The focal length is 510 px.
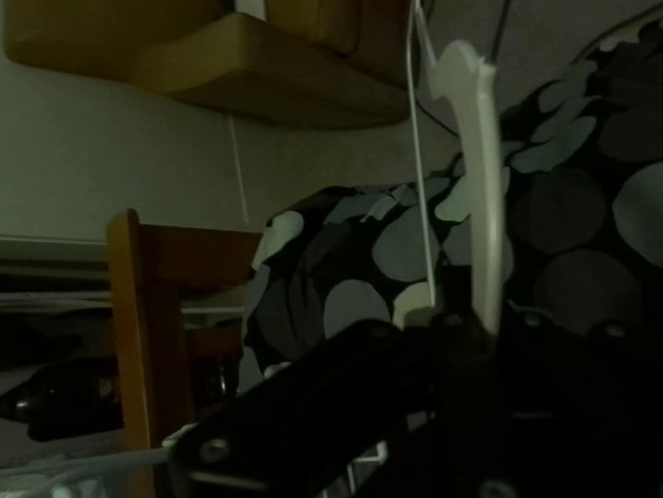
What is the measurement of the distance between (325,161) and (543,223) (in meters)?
1.393

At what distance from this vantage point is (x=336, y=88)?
1.293 m

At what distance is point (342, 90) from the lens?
1306 mm

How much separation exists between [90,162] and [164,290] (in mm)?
978

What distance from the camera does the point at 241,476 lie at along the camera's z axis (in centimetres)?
8.3

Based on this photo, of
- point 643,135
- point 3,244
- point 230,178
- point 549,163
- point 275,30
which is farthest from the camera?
point 230,178

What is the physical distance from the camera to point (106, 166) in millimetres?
1505

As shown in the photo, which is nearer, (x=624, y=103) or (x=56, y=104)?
(x=624, y=103)

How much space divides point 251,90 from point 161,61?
0.289 metres

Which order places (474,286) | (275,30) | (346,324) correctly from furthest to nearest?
(275,30)
(346,324)
(474,286)

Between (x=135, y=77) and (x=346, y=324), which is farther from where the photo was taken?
(x=135, y=77)

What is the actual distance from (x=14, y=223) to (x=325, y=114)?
2.773 ft

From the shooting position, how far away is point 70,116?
58.03 inches

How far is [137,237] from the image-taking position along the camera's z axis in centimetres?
66.5

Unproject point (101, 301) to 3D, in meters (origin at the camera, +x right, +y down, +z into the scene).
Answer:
(-0.750, 0.173, 1.719)

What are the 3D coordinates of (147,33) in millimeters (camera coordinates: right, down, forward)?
(-507, -597, 1451)

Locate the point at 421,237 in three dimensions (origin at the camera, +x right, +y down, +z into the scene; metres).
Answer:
(0.093, -0.012, 0.518)

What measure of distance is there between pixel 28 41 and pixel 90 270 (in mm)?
700

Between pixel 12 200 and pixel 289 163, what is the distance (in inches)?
34.92

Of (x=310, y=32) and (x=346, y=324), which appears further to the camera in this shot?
(x=310, y=32)

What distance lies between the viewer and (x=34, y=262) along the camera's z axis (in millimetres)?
1568

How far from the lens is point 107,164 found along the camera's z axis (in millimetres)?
1509

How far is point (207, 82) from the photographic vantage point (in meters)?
1.192
